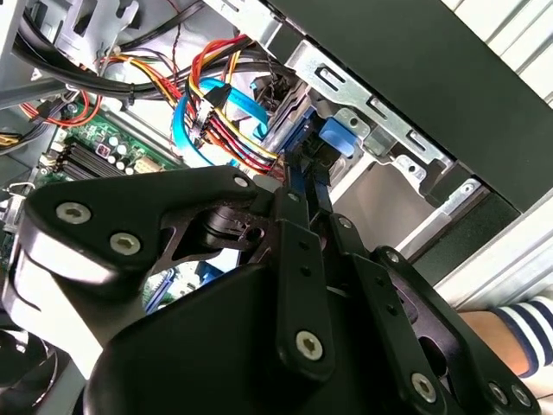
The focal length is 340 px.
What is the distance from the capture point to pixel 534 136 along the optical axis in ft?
0.446

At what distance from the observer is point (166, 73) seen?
0.913 feet

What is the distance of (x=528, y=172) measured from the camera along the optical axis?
14.3 cm

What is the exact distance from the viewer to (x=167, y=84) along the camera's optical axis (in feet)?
0.754

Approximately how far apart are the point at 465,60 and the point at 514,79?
0.83 inches

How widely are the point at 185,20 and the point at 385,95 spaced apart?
0.211 m

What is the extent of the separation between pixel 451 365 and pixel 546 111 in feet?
0.350

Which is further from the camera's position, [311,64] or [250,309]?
[311,64]

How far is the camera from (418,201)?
187 millimetres

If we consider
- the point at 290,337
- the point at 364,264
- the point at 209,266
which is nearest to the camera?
the point at 290,337

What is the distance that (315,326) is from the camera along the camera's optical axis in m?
0.069

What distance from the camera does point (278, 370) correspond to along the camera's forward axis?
6.0 cm

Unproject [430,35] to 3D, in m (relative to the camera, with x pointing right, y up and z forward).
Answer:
(0.056, 0.061, 0.122)

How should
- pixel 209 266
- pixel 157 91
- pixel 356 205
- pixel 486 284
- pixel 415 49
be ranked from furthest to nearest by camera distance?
pixel 486 284 → pixel 356 205 → pixel 157 91 → pixel 209 266 → pixel 415 49

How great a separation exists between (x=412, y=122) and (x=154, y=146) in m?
0.245

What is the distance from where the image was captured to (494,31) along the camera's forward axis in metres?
0.275

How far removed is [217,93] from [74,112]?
0.214 meters

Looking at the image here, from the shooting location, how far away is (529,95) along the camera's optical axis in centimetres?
12.9

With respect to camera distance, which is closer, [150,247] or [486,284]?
[150,247]

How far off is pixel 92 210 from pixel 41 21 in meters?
0.290

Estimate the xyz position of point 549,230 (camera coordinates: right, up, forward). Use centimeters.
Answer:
(28.7, -2.6, 35.3)

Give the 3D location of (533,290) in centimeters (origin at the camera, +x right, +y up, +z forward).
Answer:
(29.8, -9.7, 38.9)

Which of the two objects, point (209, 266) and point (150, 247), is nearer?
point (150, 247)
